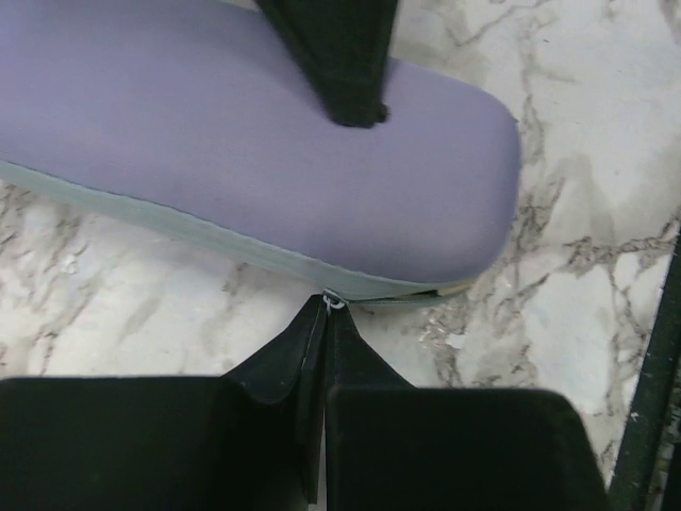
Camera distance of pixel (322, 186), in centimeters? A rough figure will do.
About 11 centimeters.
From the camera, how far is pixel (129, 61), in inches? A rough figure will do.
It's roughly 5 inches from the lens.
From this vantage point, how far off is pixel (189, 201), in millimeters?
109 millimeters, roughly.
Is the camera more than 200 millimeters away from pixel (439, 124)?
no
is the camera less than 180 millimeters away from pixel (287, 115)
yes
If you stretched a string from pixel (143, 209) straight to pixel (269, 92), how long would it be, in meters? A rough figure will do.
~0.05 meters
